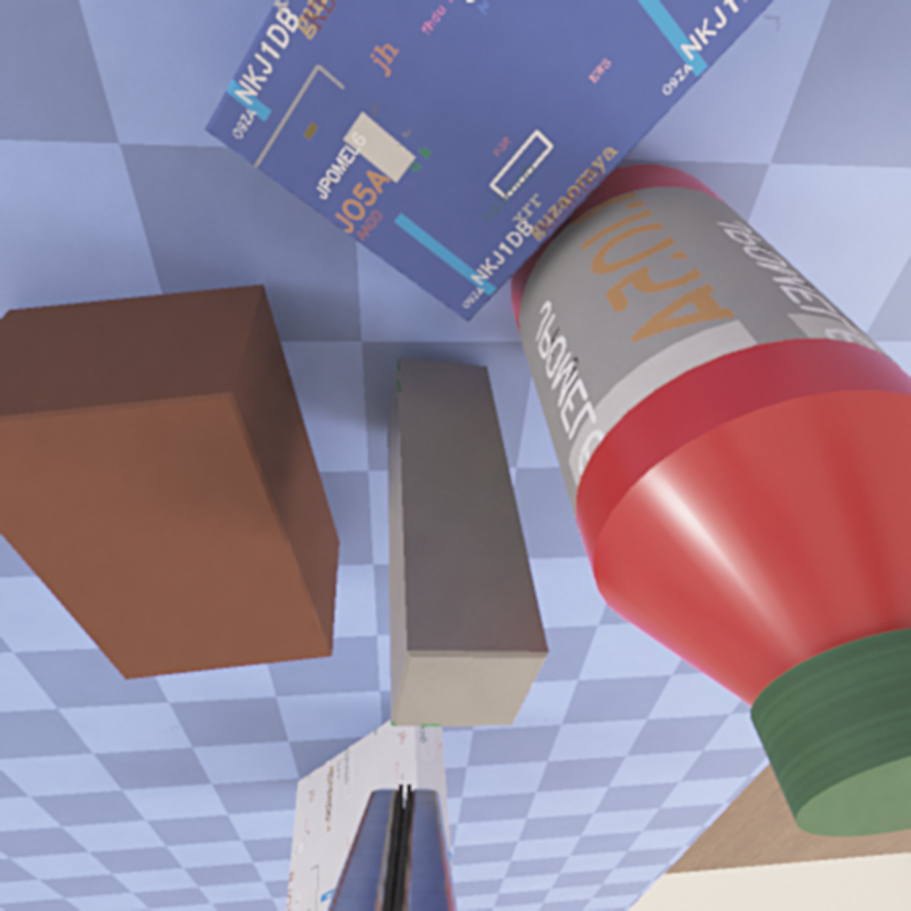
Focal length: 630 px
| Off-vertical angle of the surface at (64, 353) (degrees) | 0 degrees |
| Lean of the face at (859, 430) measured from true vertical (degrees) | 33 degrees |
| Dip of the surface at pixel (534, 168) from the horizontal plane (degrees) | 0 degrees |
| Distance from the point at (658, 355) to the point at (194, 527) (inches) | 4 inches |
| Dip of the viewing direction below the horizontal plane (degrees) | 47 degrees |
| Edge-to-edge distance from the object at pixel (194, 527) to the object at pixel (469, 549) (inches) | 1 inch |
